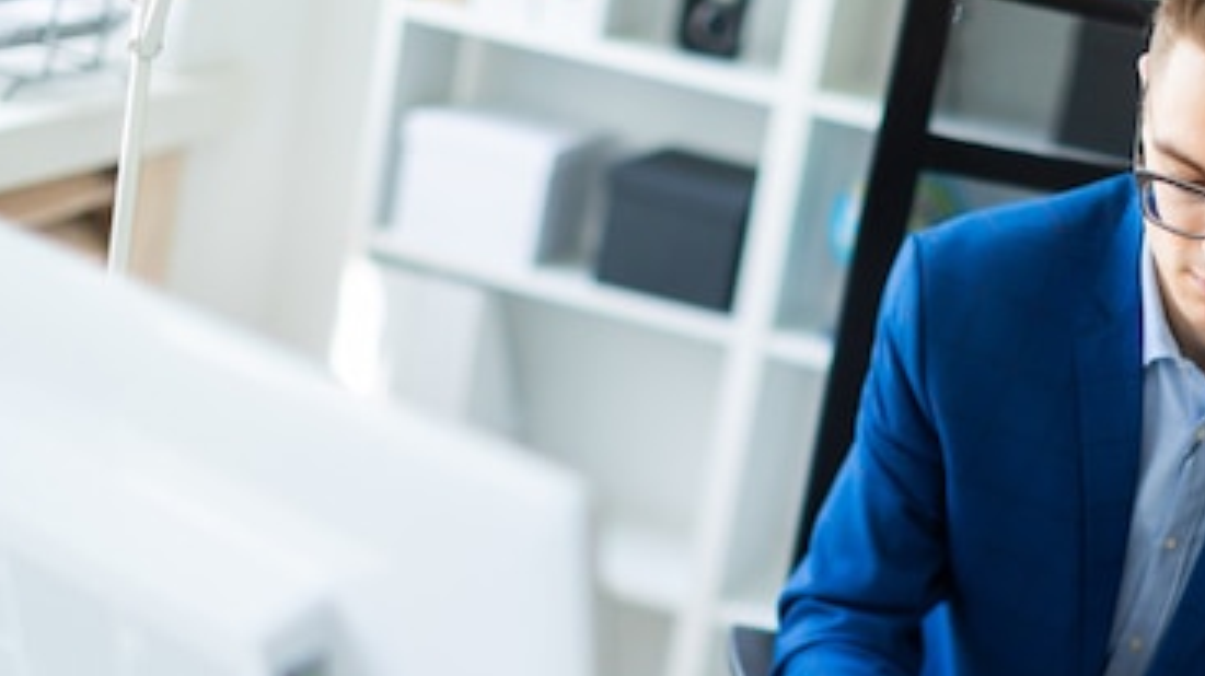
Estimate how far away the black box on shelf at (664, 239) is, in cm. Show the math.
Opposite edges: (686, 149), (657, 297)
Physical span: about 19.7 cm
Span in the image = sqrt((686 - 657)^2 + (297 - 149)^2) = 151 px
Focal length: about 2490 px
Depth = focal length * physical span / span in the image = 2490 * 19.7 / 151 = 324.9 cm
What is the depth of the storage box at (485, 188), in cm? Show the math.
Opposite edges: (394, 169), (591, 205)
Physical span: about 26.6 cm
Span in the image = sqrt((591 - 394)^2 + (205 - 169)^2) = 200 px
Depth = focal length * physical span / span in the image = 2490 * 26.6 / 200 = 331.2 cm
